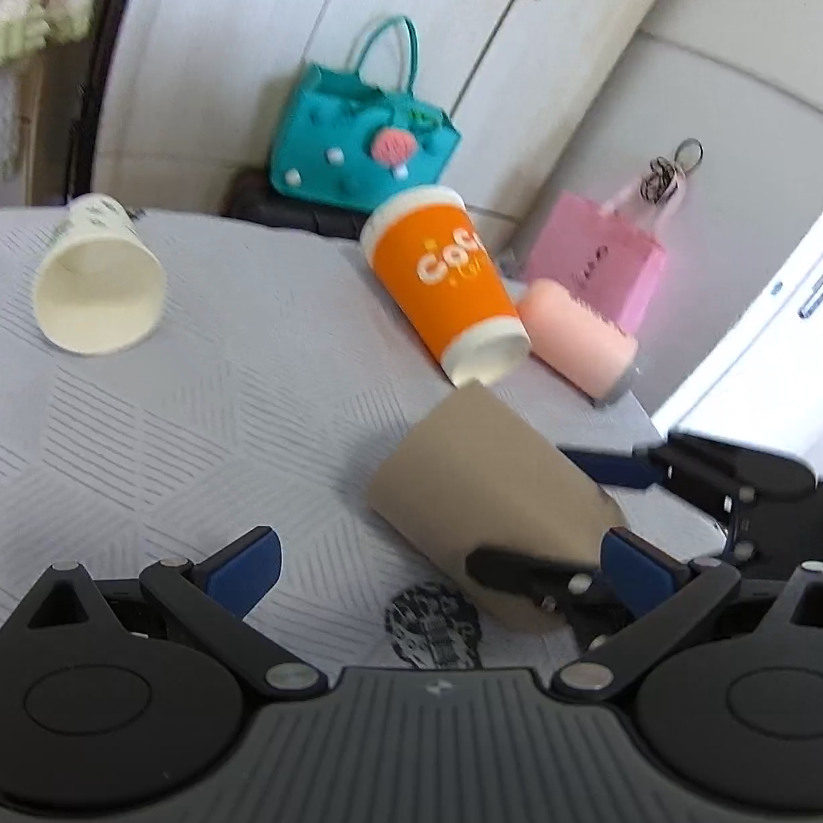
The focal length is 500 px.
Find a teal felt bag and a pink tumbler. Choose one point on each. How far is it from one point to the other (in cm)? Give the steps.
Teal felt bag: pixel (353, 143), depth ~ 72.2 cm
Pink tumbler: pixel (584, 346), depth ~ 38.1 cm
Offset in the image plane ~ 46.1 cm
Depth offset = 72.2 - 38.1 = 34.1 cm
Total distance = sqrt(offset in the image plane**2 + depth offset**2) = sqrt(46.1**2 + 34.1**2) = 57.3 cm
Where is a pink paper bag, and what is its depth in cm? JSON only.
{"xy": [610, 262], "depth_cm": 96.4}
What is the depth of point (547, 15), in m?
0.810
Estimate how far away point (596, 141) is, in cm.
109.0
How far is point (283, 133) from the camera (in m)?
0.698
